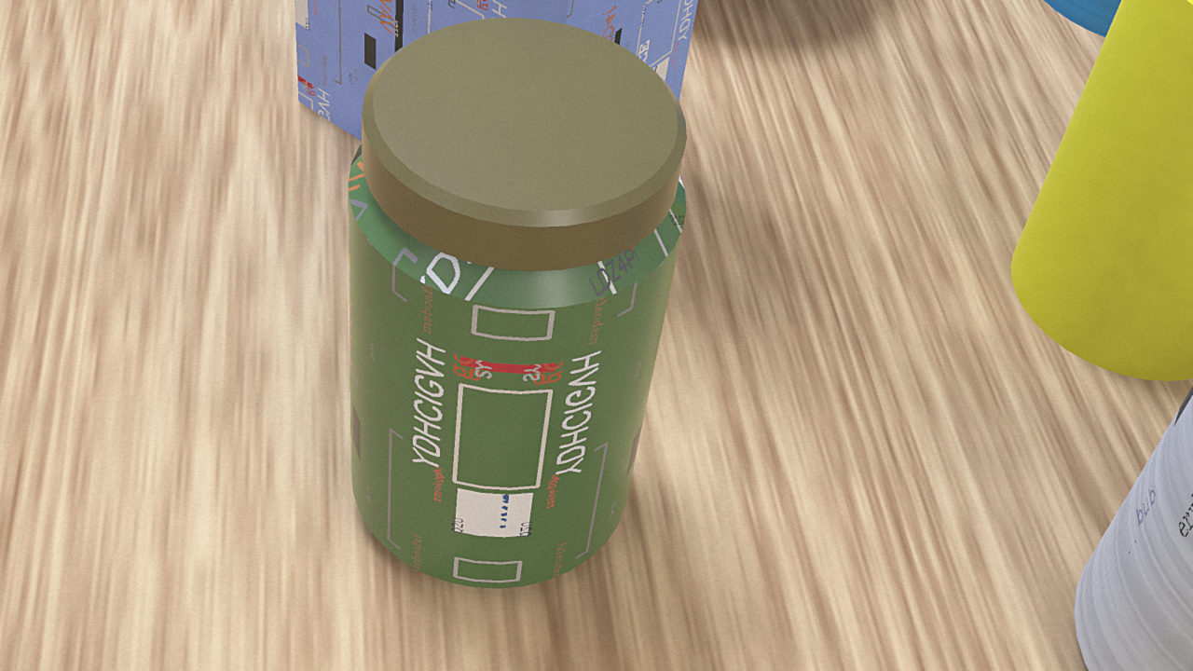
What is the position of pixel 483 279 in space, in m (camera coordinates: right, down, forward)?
(-0.021, -0.010, 0.280)

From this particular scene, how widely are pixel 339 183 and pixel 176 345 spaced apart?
76 millimetres

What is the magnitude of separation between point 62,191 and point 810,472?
222mm

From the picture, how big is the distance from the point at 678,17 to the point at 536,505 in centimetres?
16.2

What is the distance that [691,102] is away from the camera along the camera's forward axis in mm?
488

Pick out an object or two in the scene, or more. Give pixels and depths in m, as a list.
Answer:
- jar (507, 294): 0.280 m

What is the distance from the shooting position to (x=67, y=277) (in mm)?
406

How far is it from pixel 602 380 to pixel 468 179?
0.05 metres

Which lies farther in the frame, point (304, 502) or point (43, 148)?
point (43, 148)

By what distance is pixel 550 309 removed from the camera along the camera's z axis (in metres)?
0.28

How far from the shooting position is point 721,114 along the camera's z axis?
0.48 meters

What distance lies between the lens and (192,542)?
0.35 m

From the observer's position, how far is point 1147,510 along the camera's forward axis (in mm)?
324

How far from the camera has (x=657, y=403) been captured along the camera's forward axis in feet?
1.31

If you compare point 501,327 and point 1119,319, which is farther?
point 1119,319

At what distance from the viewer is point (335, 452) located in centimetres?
37.6

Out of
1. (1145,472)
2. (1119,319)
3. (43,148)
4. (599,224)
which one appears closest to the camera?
(599,224)

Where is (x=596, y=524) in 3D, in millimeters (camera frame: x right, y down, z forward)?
(0, 43, 346)
